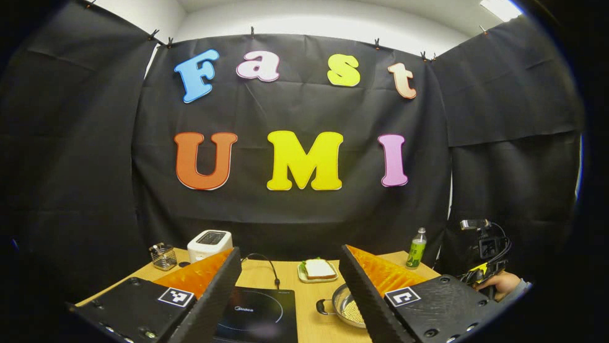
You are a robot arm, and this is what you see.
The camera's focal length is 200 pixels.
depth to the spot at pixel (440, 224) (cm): 101
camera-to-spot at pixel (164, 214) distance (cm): 80
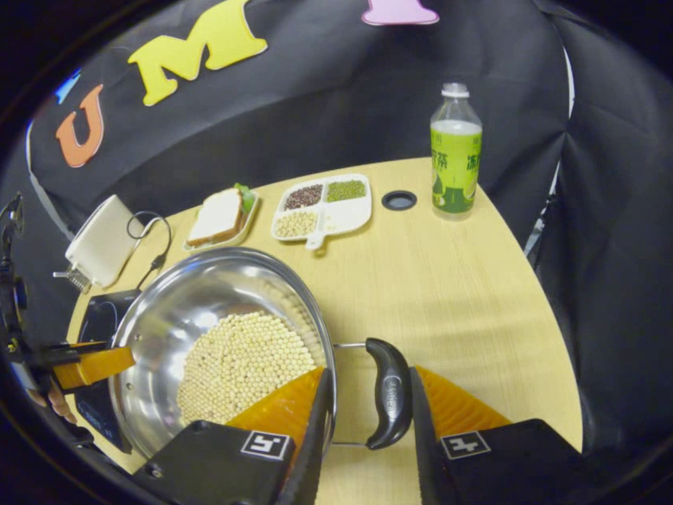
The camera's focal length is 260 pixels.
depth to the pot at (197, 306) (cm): 26
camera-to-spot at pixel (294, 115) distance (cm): 52
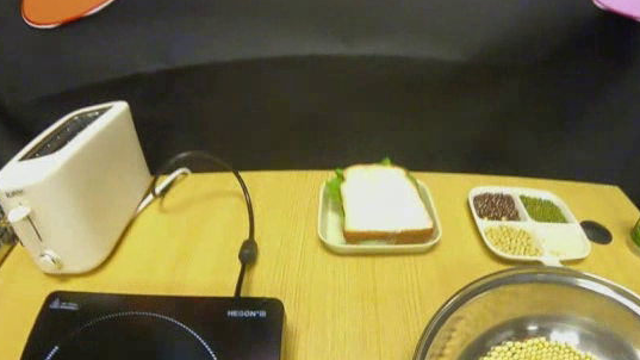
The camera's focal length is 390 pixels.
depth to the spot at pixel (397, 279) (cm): 40
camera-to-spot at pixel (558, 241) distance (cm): 42
